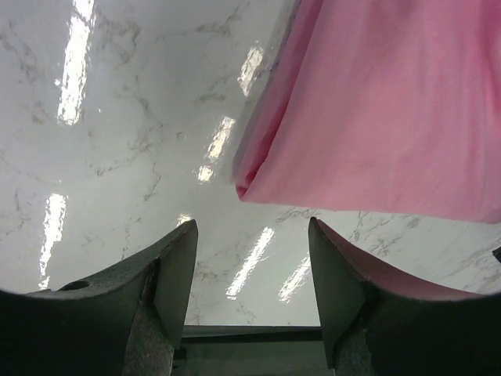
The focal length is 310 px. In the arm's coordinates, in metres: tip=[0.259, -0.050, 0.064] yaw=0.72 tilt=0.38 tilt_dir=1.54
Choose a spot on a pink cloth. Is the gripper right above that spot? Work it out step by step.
Pink cloth: at (378, 121)
Spot straight below the gripper: (228, 169)
Error right in the image: about 0.094 m
Error up in the image: about 0.027 m
Image right, in the arm's axes = (cos(yaw), sin(yaw)) = (cos(0.72), sin(0.72)) = (0.752, 0.659)
Image up, in the arm's axes = (-sin(yaw), cos(yaw)) = (-0.659, 0.752)
Move = error right * image right + error up * image up = 0.094 * (0.752, 0.659) + 0.027 * (-0.659, 0.752) = (0.053, 0.082) m
Goal = tip + move = (0.259, -0.050) + (0.053, 0.082) = (0.312, 0.032) m
Length of the move = sqrt(0.053^2 + 0.082^2) = 0.098 m
Lined up (within 0.02 m)? 0.098 >= 0.02, so no
